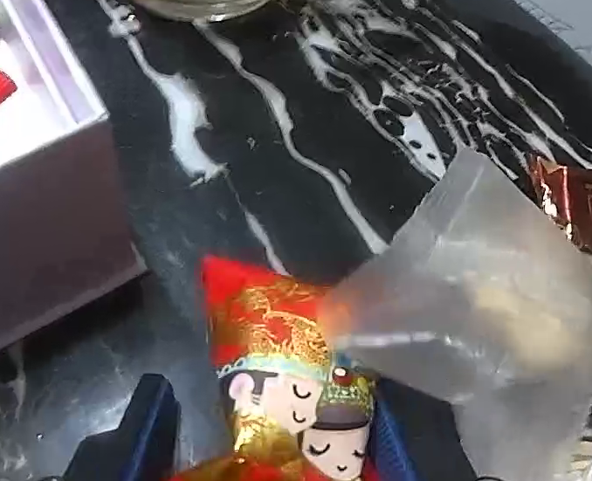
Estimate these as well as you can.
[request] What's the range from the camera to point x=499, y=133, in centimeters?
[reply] 19.6 cm.
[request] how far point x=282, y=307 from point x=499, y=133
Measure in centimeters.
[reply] 12.9 cm.
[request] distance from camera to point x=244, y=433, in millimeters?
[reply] 94 mm.
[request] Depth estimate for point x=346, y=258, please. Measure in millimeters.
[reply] 155 mm.
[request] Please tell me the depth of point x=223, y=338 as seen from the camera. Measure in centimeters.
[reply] 10.9 cm.
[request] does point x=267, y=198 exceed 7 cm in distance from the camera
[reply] Yep.
